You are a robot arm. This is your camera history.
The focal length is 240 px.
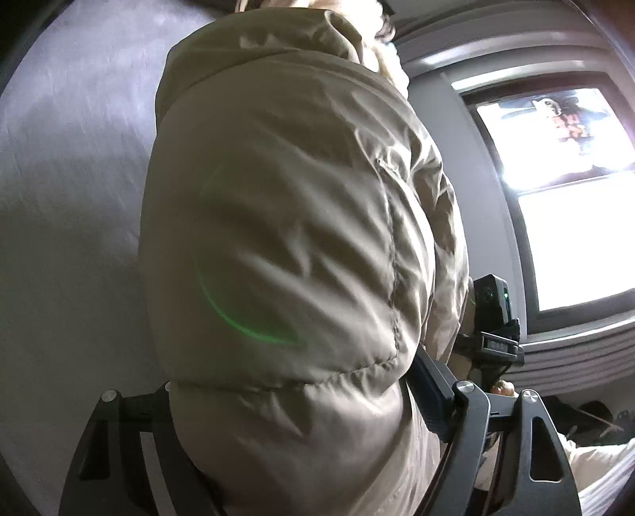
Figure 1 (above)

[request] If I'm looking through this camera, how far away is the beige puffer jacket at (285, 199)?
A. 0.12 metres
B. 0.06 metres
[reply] B
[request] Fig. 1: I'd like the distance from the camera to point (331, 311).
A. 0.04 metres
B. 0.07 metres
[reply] B
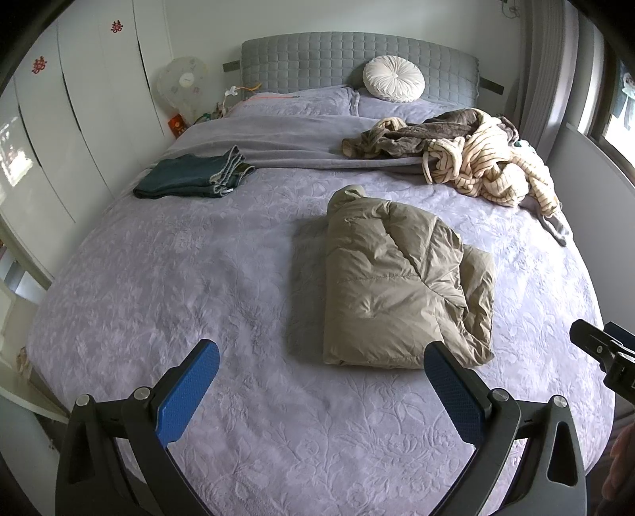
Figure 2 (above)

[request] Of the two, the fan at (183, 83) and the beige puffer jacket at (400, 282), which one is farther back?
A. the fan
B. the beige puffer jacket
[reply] A
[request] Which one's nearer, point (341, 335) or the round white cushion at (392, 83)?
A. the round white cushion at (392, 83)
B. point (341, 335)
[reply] B
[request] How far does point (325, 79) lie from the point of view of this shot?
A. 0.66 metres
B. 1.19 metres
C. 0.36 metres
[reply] B
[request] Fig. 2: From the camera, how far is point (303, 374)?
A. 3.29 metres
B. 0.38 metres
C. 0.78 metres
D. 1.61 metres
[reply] B
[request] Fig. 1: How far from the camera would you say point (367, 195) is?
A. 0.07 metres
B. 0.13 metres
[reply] A
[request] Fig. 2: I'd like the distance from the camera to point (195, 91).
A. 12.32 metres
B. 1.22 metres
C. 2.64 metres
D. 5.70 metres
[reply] B
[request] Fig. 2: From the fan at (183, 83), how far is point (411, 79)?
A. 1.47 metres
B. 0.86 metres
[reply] A
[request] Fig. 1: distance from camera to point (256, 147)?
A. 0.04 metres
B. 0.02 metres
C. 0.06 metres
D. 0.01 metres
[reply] C
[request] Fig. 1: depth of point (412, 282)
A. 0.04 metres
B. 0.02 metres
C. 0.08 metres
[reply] C
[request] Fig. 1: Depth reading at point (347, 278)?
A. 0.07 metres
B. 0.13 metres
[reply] A
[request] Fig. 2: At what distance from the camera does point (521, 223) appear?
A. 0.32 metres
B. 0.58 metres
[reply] B
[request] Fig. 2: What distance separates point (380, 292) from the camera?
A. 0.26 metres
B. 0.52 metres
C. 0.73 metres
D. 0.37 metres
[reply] D
